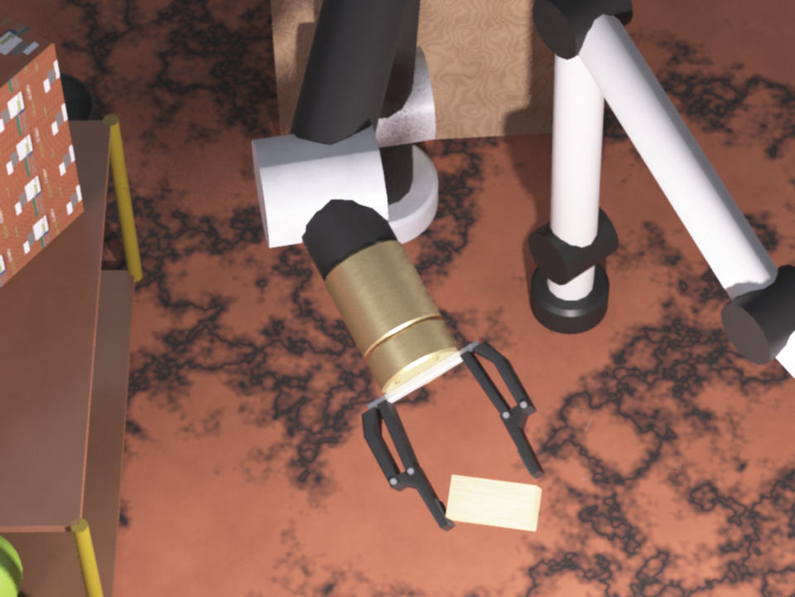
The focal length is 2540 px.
**Question:** Find the distance between the block at pixel [493, 502] and the camera. (Unit: meters)
**Answer:** 1.85 m or so.

**Question:** Please report the distance between the lens and the spot at [649, 185]. (Unit: meters)
**Answer:** Approximately 2.36 m.

**Question:** does the spot at [572, 307] exceed 1 m in distance from the camera
**Answer:** yep

**Question:** the depth at the spot at [371, 382], in meters?
**Answer:** Close to 2.24 m.

**Question:** Work out how far the spot at [478, 71] is from the camera's viewpoint. (Unit: meters)
**Answer:** Looks like 2.32 m.

**Question:** How far is the block at pixel [493, 502] to the spot at [584, 221], in meters?
**Answer:** I'd say 0.38 m.

